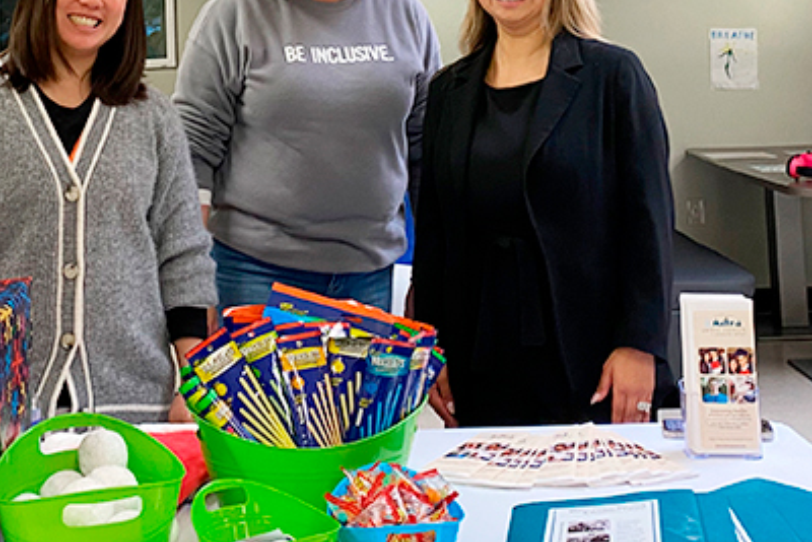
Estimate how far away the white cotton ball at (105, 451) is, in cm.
119.1
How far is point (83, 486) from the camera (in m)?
1.097
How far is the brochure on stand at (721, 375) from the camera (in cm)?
139.6
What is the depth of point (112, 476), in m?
1.125
